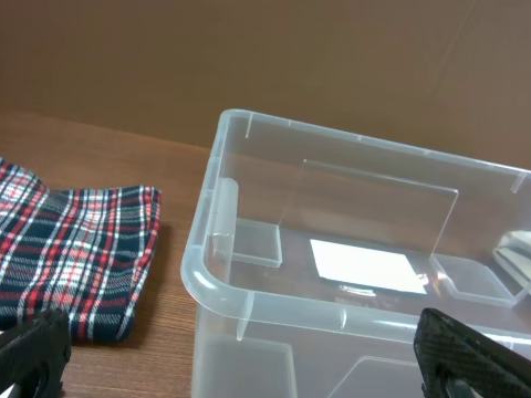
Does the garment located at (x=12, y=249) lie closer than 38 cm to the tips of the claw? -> Yes.
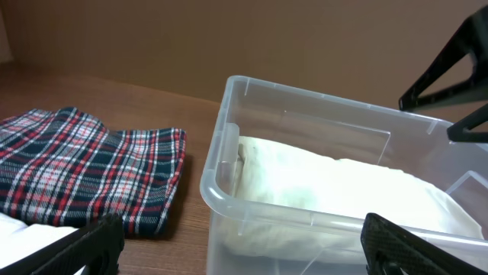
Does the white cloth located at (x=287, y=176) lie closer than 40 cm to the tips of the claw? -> Yes.
